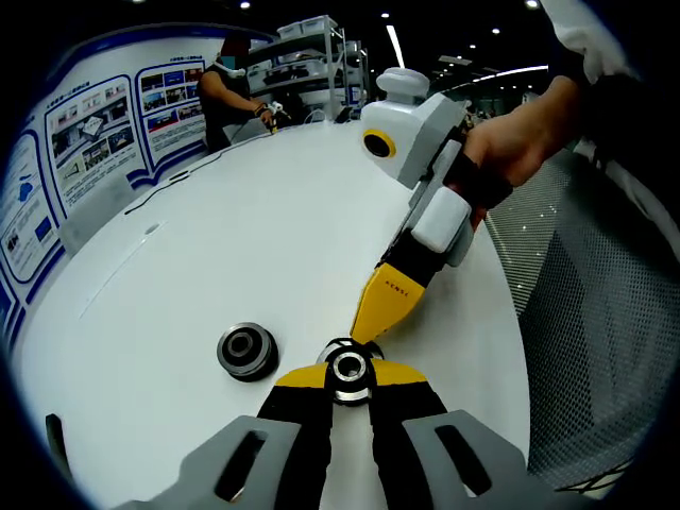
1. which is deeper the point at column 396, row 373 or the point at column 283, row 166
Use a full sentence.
Depth comparison of the point at column 396, row 373 and the point at column 283, row 166: the farther is the point at column 283, row 166.
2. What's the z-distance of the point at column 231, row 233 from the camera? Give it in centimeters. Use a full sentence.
The point at column 231, row 233 is at a depth of 28.7 cm.
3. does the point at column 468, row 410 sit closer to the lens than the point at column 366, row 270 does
yes
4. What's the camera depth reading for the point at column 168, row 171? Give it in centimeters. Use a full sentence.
The distance between the lens and the point at column 168, row 171 is 160.1 cm.
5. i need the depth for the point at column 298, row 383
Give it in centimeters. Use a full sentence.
From the viewpoint of this photo, the point at column 298, row 383 is 8.4 cm away.
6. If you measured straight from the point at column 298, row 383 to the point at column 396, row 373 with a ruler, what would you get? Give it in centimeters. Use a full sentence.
Taking depth into account, the point at column 298, row 383 and the point at column 396, row 373 are 4.3 cm apart.
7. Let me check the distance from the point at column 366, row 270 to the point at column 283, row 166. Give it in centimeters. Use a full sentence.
The point at column 366, row 270 and the point at column 283, row 166 are 42.9 cm apart.
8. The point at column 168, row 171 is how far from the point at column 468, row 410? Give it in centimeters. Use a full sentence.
The straight-line distance between the point at column 468, row 410 and the point at column 168, row 171 is 256.8 cm.
